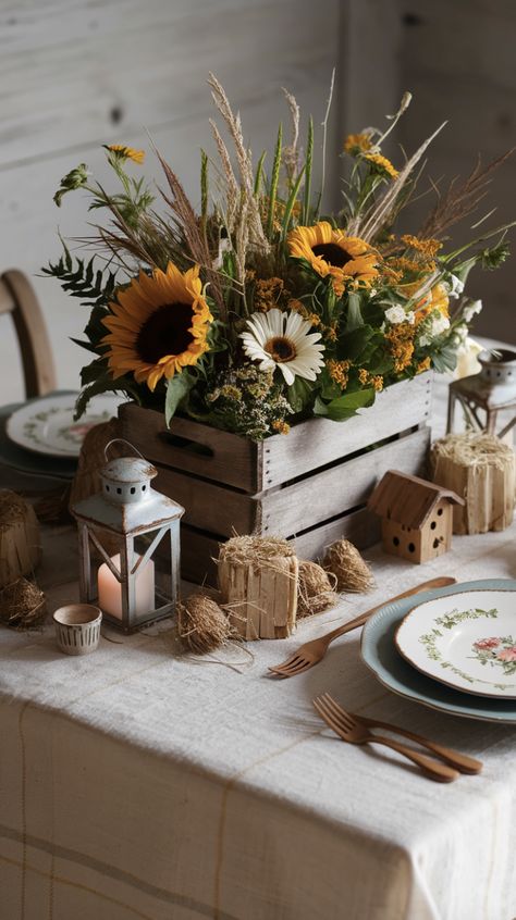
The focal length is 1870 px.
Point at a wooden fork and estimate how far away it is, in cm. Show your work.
Position in the image: (323, 642)
Edges: (273, 672), (454, 579)
Size in the image = √((454 − 273)² + (672 − 579)²) = 203 px
Real size ≈ 18.2 cm
Distance = focal length × real size ÷ size in the image = 1870 × 18.2 ÷ 203 = 167.7 cm
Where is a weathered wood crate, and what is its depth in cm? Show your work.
Position in the image: (282, 474)
Edges: (160, 489), (426, 450)
Size in the image = √((426 − 160)² + (489 − 450)²) = 269 px
Real size ≈ 26.0 cm
Distance = focal length × real size ÷ size in the image = 1870 × 26.0 ÷ 269 = 180.7 cm
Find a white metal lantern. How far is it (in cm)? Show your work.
Position in the image: (122, 530)
Edges: (120, 438), (133, 630)
Size in the image = √((133 − 120)² + (630 − 438)²) = 192 px
Real size ≈ 17.3 cm
Distance = focal length × real size ÷ size in the image = 1870 × 17.3 ÷ 192 = 168.5 cm
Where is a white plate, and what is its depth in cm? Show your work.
Position in the image: (58, 423)
Edges: (8, 435), (123, 400)
Size in the image = √((123 − 8)² + (435 − 400)²) = 120 px
Real size ≈ 13.9 cm
Distance = focal length × real size ÷ size in the image = 1870 × 13.9 ÷ 120 = 216.6 cm
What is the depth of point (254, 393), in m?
1.692
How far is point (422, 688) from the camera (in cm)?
159.5
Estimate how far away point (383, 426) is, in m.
1.887
